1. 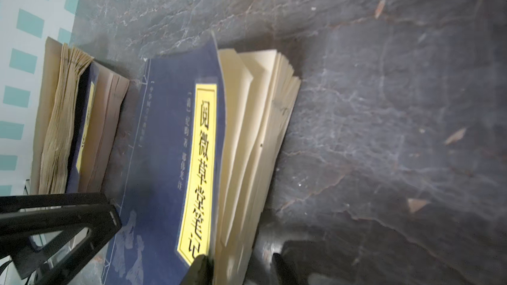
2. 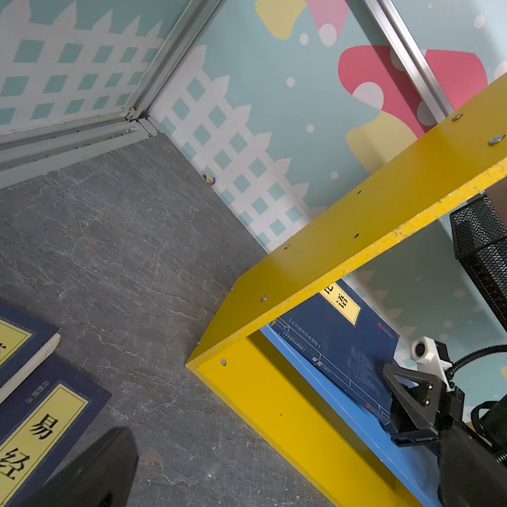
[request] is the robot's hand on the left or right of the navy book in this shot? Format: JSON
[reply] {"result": "left"}
